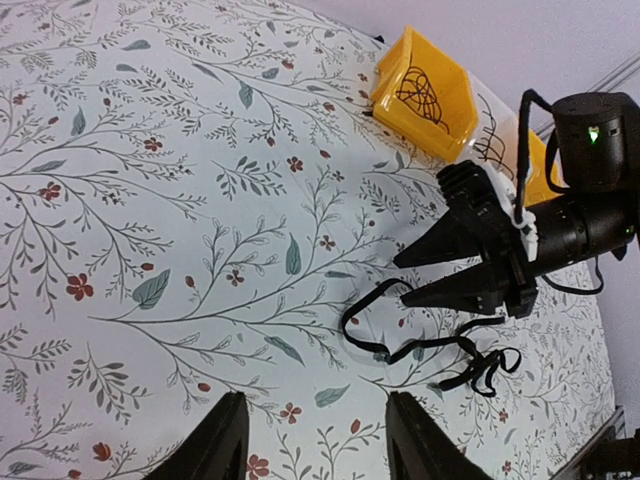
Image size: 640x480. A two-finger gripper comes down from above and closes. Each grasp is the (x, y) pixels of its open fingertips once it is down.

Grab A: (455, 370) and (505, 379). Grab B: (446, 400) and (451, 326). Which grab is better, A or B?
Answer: B

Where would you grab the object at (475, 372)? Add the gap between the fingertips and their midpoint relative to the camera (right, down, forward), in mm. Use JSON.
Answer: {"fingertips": [[448, 322], [451, 404]], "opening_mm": 79, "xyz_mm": [125, 119, 287]}

